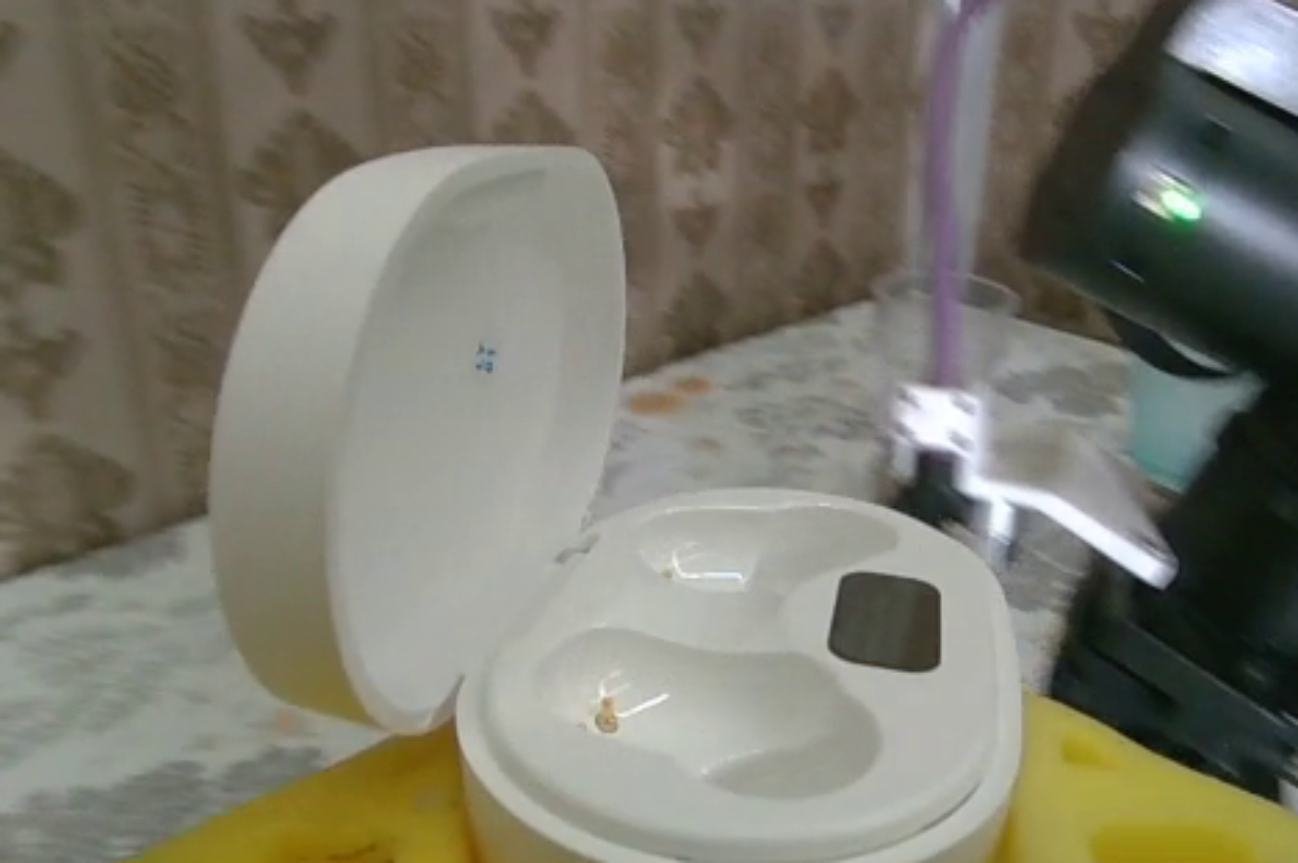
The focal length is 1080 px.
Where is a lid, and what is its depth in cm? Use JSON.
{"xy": [422, 380], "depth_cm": 8.2}
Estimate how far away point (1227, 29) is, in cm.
21.0
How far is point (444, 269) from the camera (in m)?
0.083
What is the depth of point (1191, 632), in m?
0.248
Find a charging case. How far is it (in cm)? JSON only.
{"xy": [734, 706], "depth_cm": 7.4}
